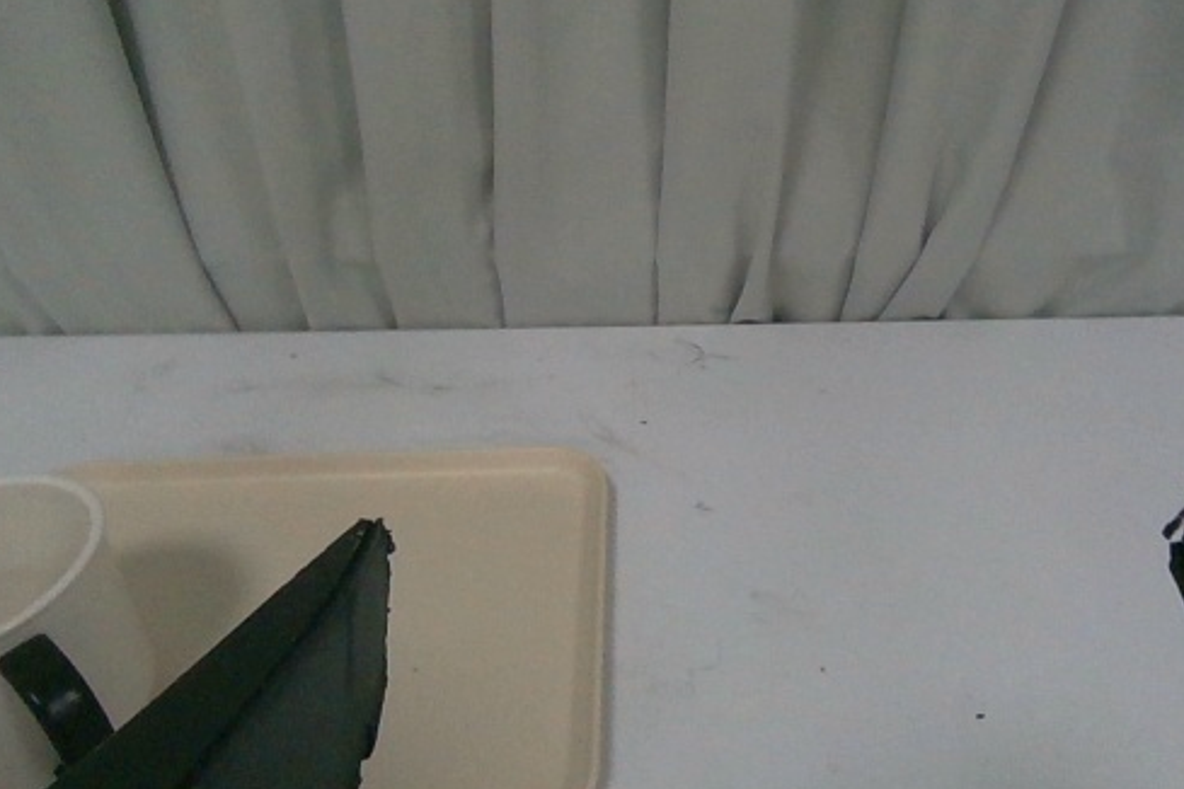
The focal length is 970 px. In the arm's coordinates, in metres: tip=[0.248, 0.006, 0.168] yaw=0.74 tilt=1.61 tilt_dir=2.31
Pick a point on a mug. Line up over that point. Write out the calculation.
Mug: at (18, 630)
Spot straight below the gripper: below the picture
Offset right in the picture ~ -0.225 m
Offset up in the picture ~ 0.148 m
Picture right, in the arm's axes = (cos(yaw), sin(yaw)) = (cos(0.74), sin(0.74)) = (0.738, 0.674)
Picture up, in the arm's axes = (-sin(yaw), cos(yaw)) = (-0.674, 0.738)
Move = offset right * picture right + offset up * picture up = -0.225 * (0.738, 0.674) + 0.148 * (-0.674, 0.738) = (-0.266, -0.042) m
Goal = tip + move = (0.248, 0.006) + (-0.266, -0.042) = (-0.018, -0.036) m
Distance to move = sqrt((-0.266)**2 + (-0.042)**2) = 0.269 m
Lined up to begin with (within 0.02 m)? 0.269 >= 0.02, so no
